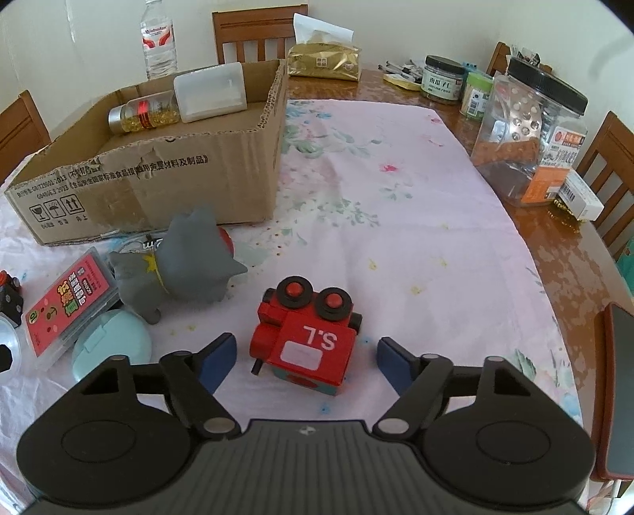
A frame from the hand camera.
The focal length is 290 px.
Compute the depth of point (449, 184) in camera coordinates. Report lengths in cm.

about 25.6 cm

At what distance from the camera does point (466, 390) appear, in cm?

about 8.0 cm

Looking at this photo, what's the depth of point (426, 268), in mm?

about 194 mm

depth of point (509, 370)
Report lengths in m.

about 0.072 m

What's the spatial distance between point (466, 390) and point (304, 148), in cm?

about 26.8 cm

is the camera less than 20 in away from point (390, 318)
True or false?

true

